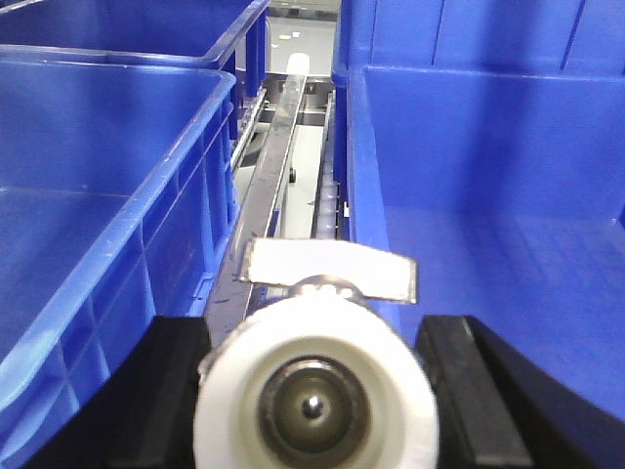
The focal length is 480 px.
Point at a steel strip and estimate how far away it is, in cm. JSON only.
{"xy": [277, 166], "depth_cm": 63.5}
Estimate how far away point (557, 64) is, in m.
0.501
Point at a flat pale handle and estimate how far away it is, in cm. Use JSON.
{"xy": [330, 272], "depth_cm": 12.4}
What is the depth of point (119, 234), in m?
0.263
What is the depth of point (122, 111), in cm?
52.1
